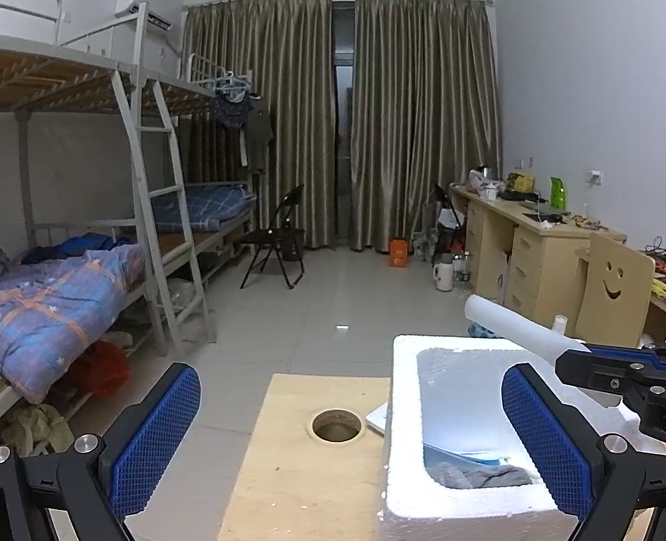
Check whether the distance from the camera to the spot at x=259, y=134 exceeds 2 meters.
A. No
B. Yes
B.
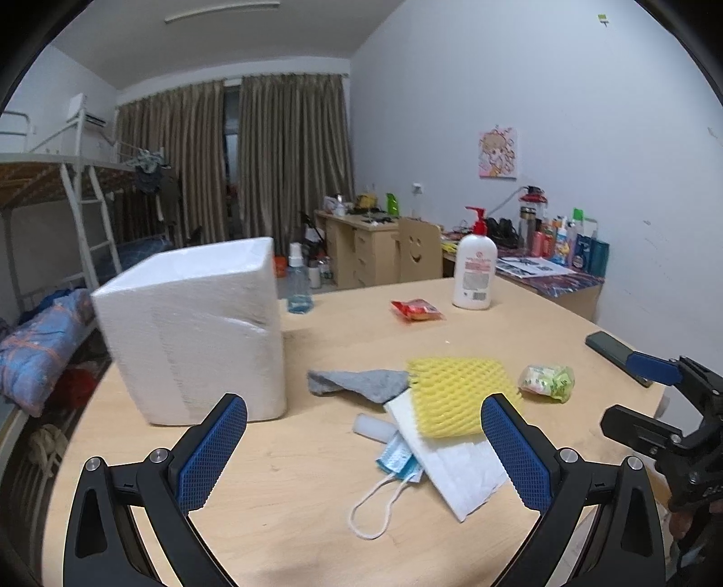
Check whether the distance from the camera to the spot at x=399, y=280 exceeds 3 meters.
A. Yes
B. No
B.
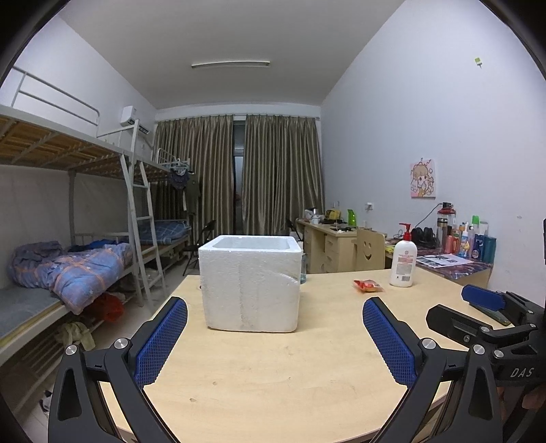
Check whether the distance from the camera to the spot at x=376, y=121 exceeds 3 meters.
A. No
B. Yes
A.
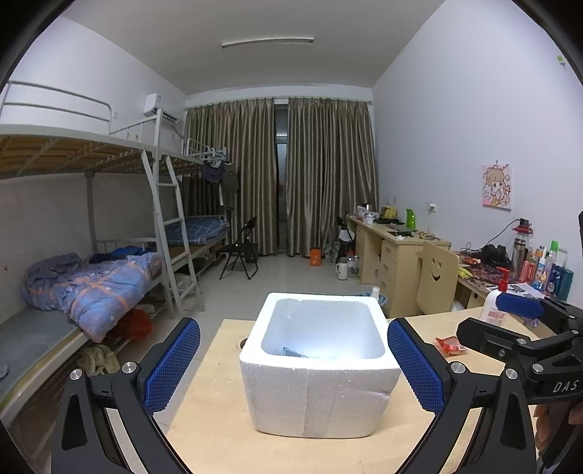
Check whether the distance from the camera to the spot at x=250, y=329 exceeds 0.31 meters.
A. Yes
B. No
A.
